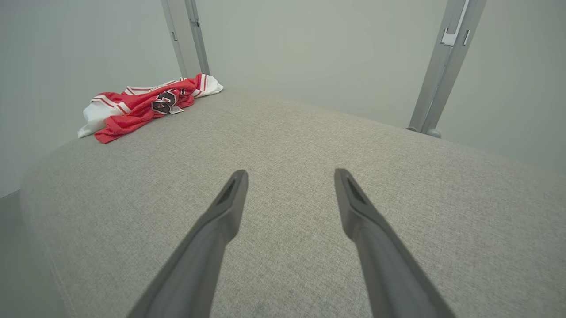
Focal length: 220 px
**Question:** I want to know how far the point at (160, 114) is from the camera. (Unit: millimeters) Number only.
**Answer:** 422

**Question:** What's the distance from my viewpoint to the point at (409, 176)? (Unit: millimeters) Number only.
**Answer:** 249

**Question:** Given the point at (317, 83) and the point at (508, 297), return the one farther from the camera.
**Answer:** point at (317, 83)

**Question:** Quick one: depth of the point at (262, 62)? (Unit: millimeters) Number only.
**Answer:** 806

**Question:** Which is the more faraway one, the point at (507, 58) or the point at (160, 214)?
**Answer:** point at (507, 58)

